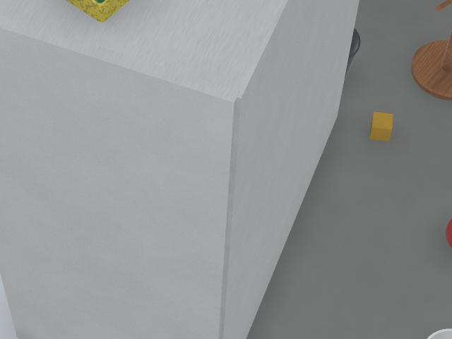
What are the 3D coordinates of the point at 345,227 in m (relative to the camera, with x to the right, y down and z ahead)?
(0.168, 0.081, 1.592)

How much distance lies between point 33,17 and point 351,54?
0.836 metres

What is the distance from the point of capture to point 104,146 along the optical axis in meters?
1.035

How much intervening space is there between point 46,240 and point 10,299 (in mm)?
194

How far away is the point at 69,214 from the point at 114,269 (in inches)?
3.76

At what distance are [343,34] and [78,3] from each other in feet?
1.859

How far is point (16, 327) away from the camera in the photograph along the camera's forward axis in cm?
145.0

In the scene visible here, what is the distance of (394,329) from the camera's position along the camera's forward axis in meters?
1.502

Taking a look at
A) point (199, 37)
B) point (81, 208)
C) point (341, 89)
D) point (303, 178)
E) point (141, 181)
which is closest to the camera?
point (199, 37)

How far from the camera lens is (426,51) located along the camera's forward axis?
176.5 cm

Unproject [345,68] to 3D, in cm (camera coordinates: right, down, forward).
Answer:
(16.8, -14.3, 159.2)

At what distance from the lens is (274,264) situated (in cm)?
152.7

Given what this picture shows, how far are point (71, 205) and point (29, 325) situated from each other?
0.341 meters

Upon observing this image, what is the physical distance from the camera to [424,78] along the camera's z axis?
1735 mm

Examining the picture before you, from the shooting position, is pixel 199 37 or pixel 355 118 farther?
pixel 355 118

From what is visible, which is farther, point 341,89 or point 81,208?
point 341,89

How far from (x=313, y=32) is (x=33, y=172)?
1.067 ft

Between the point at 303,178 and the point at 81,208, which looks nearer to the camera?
the point at 81,208

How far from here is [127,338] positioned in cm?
135.1

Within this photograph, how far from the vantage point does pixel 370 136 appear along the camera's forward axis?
167.7 cm

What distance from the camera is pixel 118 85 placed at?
0.952 metres

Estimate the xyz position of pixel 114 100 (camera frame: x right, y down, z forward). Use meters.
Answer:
(-0.096, -0.059, 0.971)

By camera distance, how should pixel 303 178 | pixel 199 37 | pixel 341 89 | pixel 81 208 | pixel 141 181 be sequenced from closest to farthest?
pixel 199 37 < pixel 141 181 < pixel 81 208 < pixel 303 178 < pixel 341 89
